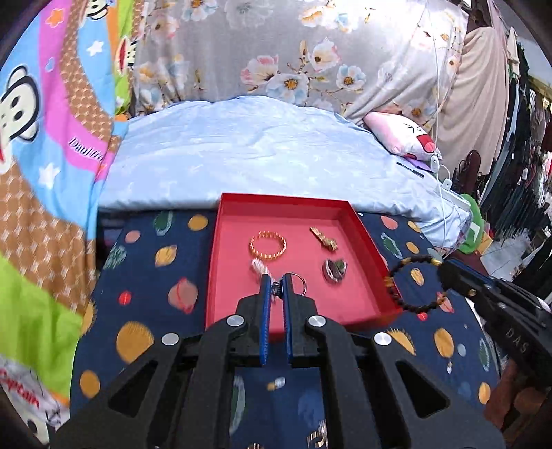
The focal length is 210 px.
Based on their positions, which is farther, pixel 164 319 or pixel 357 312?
pixel 357 312

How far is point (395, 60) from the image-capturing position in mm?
754

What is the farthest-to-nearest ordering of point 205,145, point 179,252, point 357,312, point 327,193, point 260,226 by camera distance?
point 205,145, point 327,193, point 260,226, point 179,252, point 357,312

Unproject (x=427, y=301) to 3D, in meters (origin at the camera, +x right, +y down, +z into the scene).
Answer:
(0.270, 0.138, 0.290)

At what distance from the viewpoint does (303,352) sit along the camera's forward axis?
0.201 feet

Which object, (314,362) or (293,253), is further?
(293,253)

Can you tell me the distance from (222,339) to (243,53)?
3.625 ft

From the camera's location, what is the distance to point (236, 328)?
0.227ft

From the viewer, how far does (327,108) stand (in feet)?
3.419

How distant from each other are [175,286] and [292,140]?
0.593 metres

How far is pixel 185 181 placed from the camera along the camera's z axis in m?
0.389

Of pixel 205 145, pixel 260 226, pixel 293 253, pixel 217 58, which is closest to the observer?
pixel 293 253

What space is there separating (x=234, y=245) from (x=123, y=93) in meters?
0.830

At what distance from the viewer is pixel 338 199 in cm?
43.3

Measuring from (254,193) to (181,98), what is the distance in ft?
2.916

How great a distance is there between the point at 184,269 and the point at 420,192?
28.02 inches

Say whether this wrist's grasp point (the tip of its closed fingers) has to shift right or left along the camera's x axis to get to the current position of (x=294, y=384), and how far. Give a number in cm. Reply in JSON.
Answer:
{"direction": "right", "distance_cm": 2.1}

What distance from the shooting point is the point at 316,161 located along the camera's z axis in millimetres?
571

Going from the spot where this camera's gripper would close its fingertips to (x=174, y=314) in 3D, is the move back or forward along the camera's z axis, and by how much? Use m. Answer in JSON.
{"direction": "forward", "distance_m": 0.098}

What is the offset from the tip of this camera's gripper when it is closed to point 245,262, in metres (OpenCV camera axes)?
(-0.046, 0.022, 0.181)

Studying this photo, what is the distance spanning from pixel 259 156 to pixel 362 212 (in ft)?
0.947

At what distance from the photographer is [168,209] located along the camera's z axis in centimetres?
36.9

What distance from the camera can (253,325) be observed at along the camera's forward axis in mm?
74

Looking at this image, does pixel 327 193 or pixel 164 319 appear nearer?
pixel 164 319

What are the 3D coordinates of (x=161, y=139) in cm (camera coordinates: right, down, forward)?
(-34.5, -25.5, 53.5)

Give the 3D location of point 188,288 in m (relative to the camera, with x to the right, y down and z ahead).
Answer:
(-0.119, 0.087, 0.262)

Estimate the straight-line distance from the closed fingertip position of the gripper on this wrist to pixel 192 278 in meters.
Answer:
0.190
